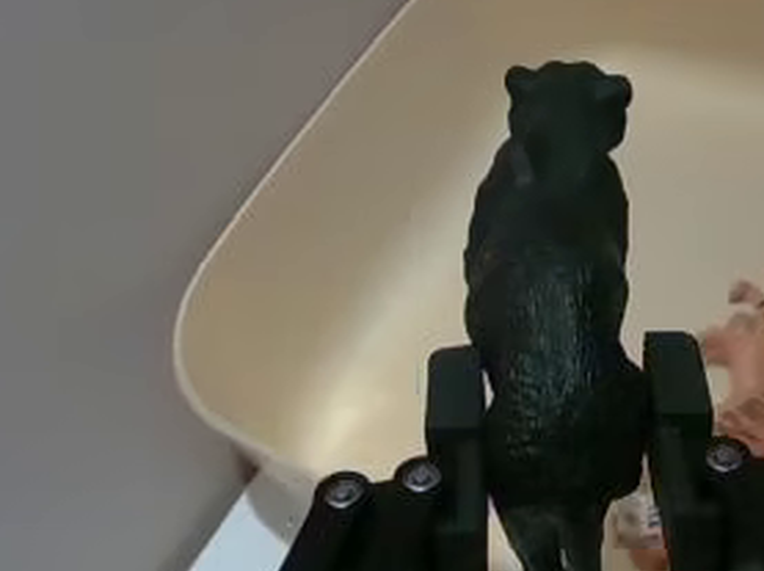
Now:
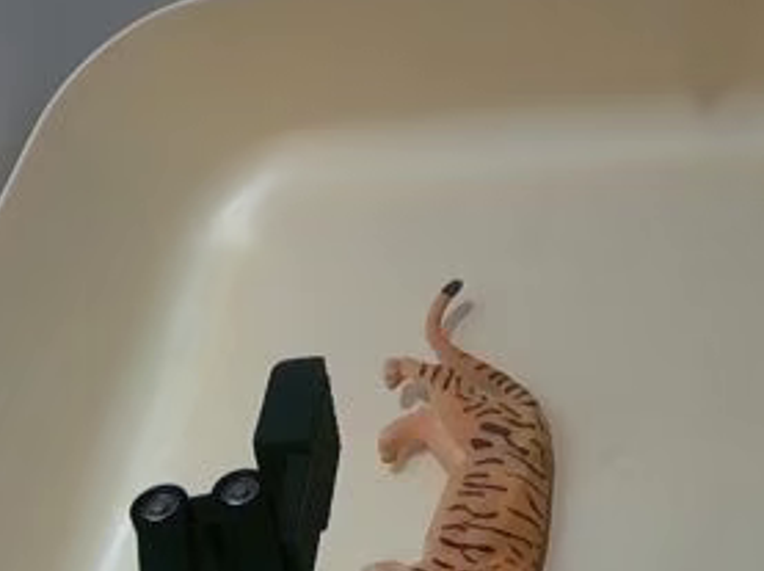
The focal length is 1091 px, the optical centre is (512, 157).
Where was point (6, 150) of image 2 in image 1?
out of view
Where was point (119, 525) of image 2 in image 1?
[397, 298]
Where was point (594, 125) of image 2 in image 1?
out of view
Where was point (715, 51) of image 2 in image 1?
out of view
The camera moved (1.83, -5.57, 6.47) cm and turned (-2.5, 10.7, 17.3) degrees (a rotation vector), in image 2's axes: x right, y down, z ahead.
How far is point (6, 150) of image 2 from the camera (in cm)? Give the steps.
Match in image 1: out of view, so can't triangulate
Depth ≈ 33.3 cm
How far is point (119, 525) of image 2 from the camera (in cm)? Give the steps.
Match in image 1: (397, 298)
Lens distortion: small
Without the rotation = (397, 298) rotated by (2.5, -10.7, -17.3) degrees = (231, 314)
Shift in y = 314 − 525 = -211 px
Pixels from centre = 314 − 157 = 157 px
Depth = (focal length × move down − pixels from centre × move ahead) ÷ shift = (1091 × (-5.57) − 157 × 6.47) ÷ (-211) = (-6076.87 − 1015.79) ÷ (-211) = -7092.66 ÷ (-211) = 33.6 cm
